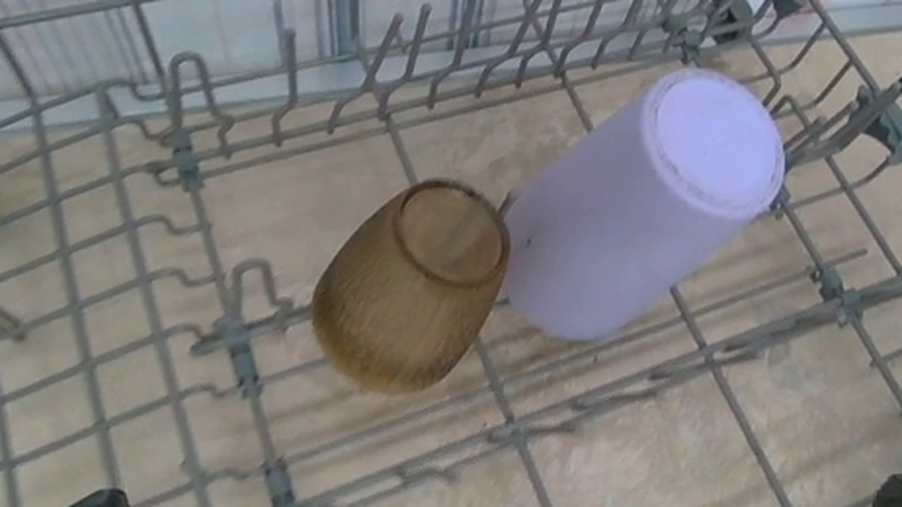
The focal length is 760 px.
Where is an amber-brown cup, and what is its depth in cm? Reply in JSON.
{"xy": [407, 293], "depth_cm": 28.8}
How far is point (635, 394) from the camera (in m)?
0.391
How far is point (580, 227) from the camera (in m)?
0.306
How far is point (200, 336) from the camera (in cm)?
35.4
